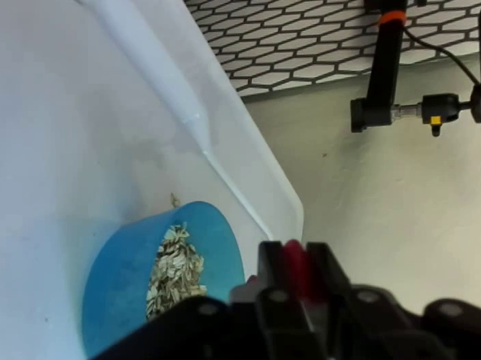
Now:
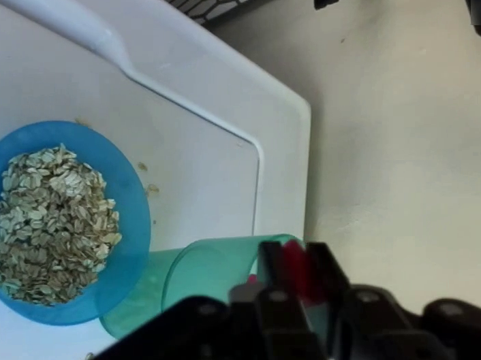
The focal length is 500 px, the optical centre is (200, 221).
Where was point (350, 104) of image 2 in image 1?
[328, 214]
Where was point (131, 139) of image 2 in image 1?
hidden
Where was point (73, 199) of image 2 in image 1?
[170, 280]
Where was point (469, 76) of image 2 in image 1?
[440, 213]
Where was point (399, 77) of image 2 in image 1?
[377, 200]
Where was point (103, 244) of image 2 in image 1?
hidden
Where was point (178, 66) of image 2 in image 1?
[237, 155]
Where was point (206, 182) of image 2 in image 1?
hidden
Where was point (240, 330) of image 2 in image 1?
on the gripper
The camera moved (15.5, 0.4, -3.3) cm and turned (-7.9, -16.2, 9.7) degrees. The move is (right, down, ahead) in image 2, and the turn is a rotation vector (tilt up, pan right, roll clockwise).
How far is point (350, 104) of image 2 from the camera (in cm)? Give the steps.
In image 1: (328, 214)
Lens distortion: small
Corrected for the turn = (328, 214) rotated by (7.9, 16.2, -9.7) degrees = (488, 101)
Parallax in x = 488 - 350 = 138 px
Pixels from centre = 488 - 200 = 288 px
Depth = (focal length × move right - pixels from centre × move ahead) / parallax = (500 × 15.5 - 288 × (-3.3)) / 138 = (7750 - (-950.4)) / 138 = 8700.4 / 138 = 63.0 cm
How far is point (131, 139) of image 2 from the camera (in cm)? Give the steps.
In image 1: hidden, so can't triangulate
Depth by eye ≈ 38.9 cm
